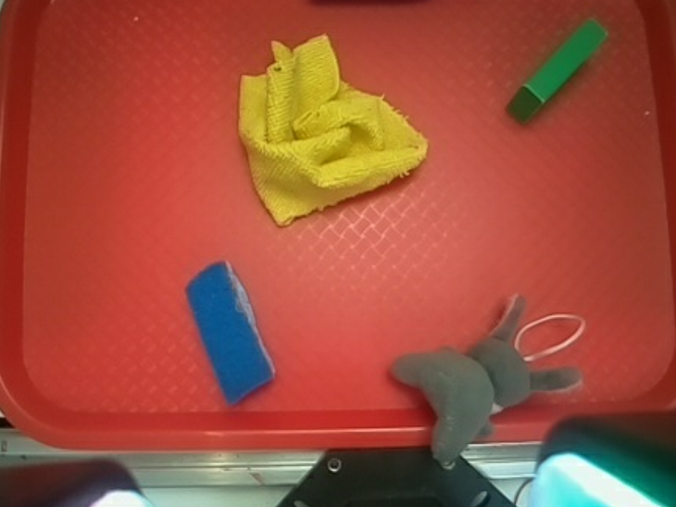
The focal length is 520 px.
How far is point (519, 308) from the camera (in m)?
0.272
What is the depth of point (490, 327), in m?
0.293
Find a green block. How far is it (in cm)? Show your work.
Pixel: (559, 69)
Endpoints: (513, 117), (599, 25)
Span in pixels = sqrt((599 - 513)^2 + (117 - 25)^2) = 126 px
Actual span ≈ 6.9 cm
Depth = focal length * actual span / span in pixels = 520 * 6.9 / 126 = 28.5 cm
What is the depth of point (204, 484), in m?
0.287
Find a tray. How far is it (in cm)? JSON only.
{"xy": [110, 162], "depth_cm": 29.5}
